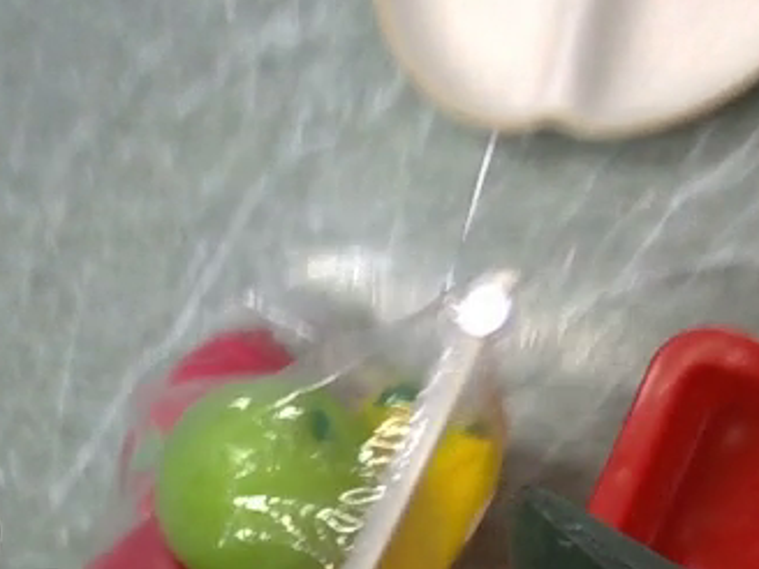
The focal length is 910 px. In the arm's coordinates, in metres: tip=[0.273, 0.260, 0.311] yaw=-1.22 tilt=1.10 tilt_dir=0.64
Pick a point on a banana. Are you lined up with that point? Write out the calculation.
Banana: at (436, 507)
Spot straight below the gripper: (595, 528)
Error right in the image ≈ -0.033 m
Error up in the image ≈ 0.007 m
Image right, in the arm's axes = (cos(yaw), sin(yaw)) = (cos(-1.22), sin(-1.22)) = (0.344, -0.939)
Image up, in the arm's axes = (-sin(yaw), cos(yaw)) = (0.939, 0.344)
Move = error right × image right + error up × image up = -0.033 × (0.344, -0.939) + 0.007 × (0.939, 0.344) = (-0.005, 0.033) m
Goal = tip + move = (0.273, 0.260) + (-0.005, 0.033) = (0.268, 0.293) m
Distance to move = √((-0.005)² + 0.033²) = 0.033 m
Lined up (within 0.02 m)? 0.033 ≥ 0.02, so no
